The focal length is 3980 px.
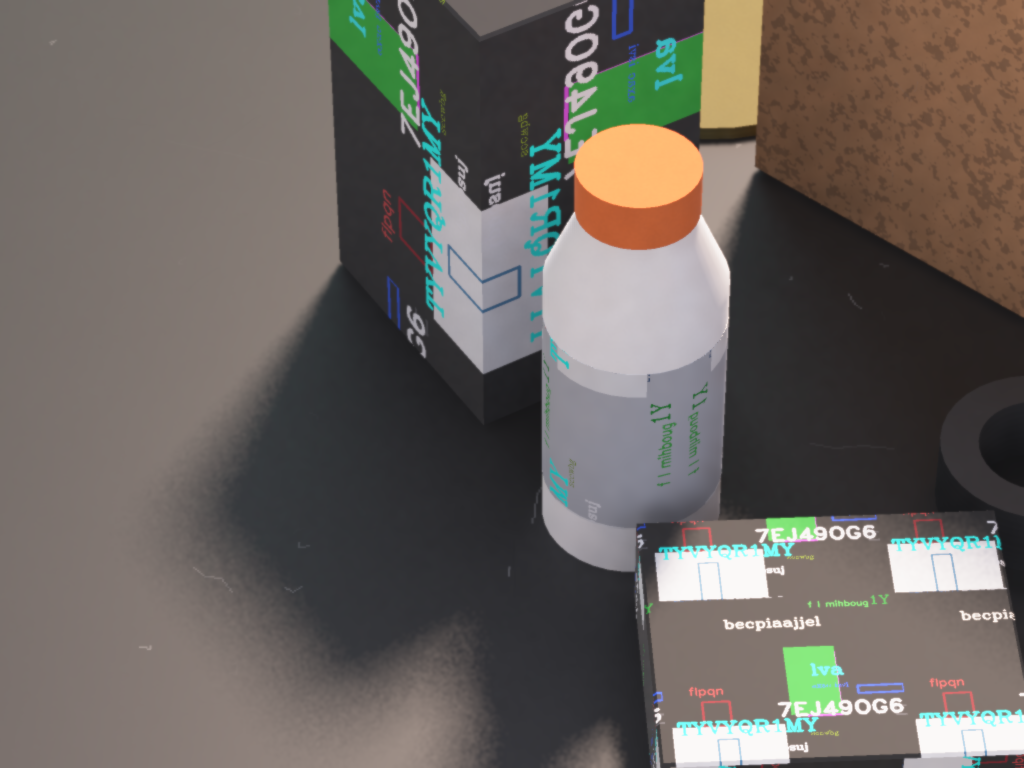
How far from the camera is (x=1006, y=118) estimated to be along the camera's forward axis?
1.016 metres

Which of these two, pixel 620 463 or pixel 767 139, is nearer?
pixel 620 463

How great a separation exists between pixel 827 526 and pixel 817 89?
0.496 feet

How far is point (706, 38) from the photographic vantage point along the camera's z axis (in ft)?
3.724

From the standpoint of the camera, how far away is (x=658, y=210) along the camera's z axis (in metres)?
0.917

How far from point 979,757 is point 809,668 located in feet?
0.151

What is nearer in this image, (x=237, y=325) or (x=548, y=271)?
(x=548, y=271)

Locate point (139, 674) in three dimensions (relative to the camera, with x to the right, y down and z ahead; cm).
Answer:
(-9.0, 7.0, 96.4)

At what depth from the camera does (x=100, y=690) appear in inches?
37.80

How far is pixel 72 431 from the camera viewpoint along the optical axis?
1025 millimetres

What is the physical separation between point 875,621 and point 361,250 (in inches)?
7.63

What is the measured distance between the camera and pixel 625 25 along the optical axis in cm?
96.2

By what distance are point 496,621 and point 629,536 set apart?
0.128ft

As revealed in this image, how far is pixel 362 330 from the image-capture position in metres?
1.052

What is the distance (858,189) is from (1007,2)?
0.095 metres

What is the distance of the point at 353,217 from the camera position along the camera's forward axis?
3.447ft

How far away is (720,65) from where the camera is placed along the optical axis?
3.694ft

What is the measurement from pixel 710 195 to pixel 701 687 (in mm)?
208

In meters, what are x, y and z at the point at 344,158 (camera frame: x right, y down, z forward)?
(-0.044, -0.059, 1.041)

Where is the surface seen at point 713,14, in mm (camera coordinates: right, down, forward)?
(58, -106, 1143)
